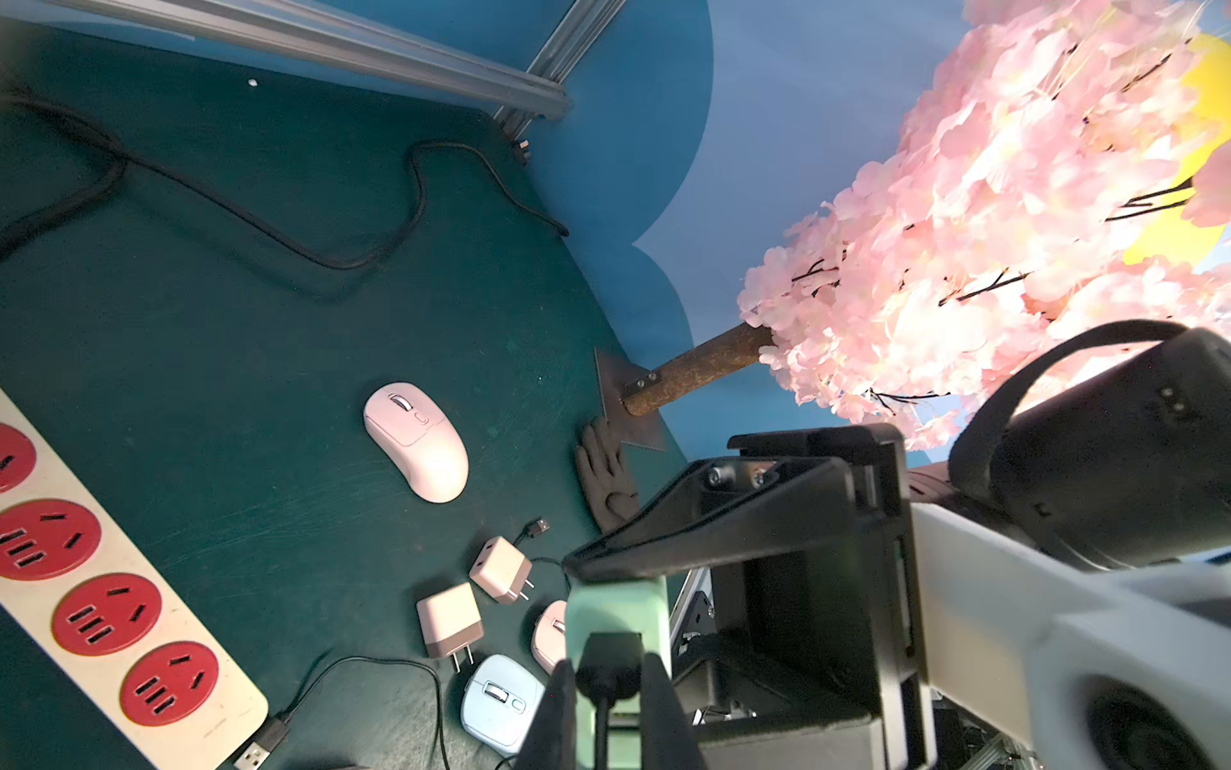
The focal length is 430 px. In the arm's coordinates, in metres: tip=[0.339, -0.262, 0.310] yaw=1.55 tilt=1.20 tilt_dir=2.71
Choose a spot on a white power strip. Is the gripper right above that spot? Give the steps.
White power strip: pixel (168, 707)
Going straight down, the gripper lands at: (270, 691)
Error right in the picture ≈ -0.050 m
Error up in the picture ≈ -0.008 m
Picture right, in the arm's axes = (cos(yaw), sin(yaw)) = (cos(1.55), sin(1.55)) = (0.021, 1.000)
Picture up, in the arm's axes = (-sin(yaw), cos(yaw)) = (-1.000, 0.021)
Move = error right × picture right + error up × picture up = -0.050 × (0.021, 1.000) + (-0.008) × (-1.000, 0.021) = (0.007, -0.050) m
New position = tip + move = (0.339, -0.262) + (0.007, -0.050) = (0.346, -0.312) m
Length of the move = √(0.007² + (-0.050)²) = 0.050 m
Lined up (within 0.02 m)? 0.050 ≥ 0.02, so no
